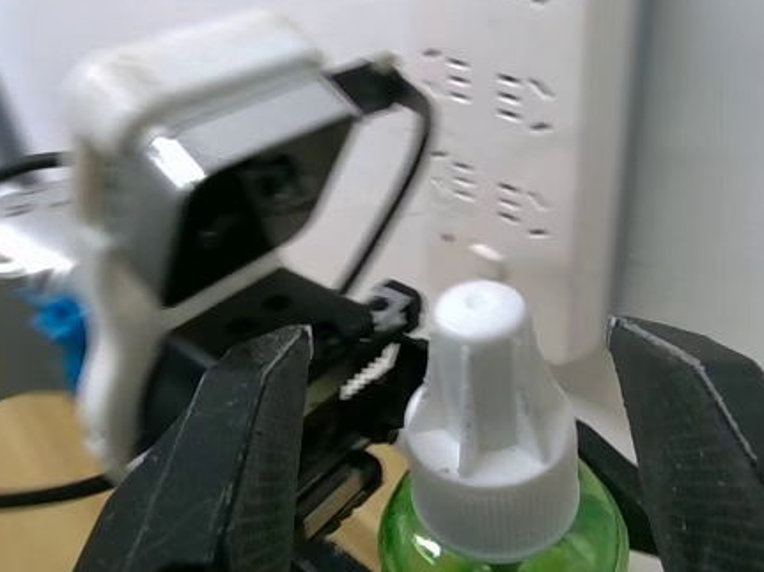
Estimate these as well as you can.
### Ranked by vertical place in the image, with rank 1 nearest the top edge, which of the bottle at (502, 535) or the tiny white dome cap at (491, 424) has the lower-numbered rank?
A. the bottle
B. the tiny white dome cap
B

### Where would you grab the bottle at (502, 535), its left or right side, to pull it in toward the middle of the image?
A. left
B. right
A

